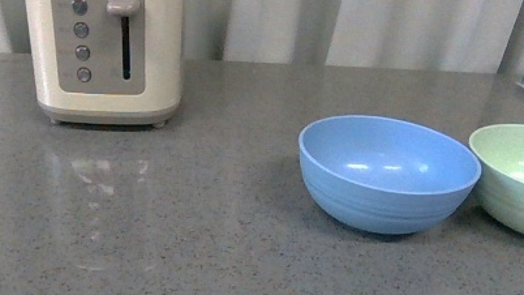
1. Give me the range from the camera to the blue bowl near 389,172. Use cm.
The camera is 45 cm from the blue bowl near 389,172.
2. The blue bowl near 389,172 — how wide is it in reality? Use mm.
I'd put it at 119 mm.
